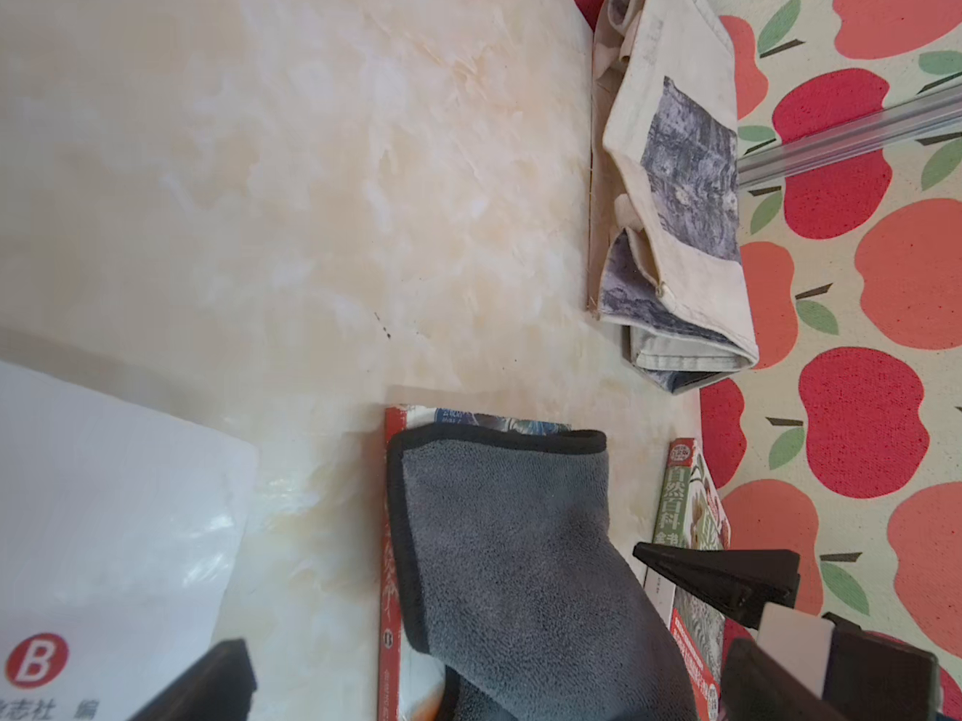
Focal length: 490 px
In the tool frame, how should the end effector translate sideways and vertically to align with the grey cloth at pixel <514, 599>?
1.2 centimeters to the right, 9.1 centimeters down
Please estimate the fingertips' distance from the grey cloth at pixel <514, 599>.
Approx. 13.0 centimeters
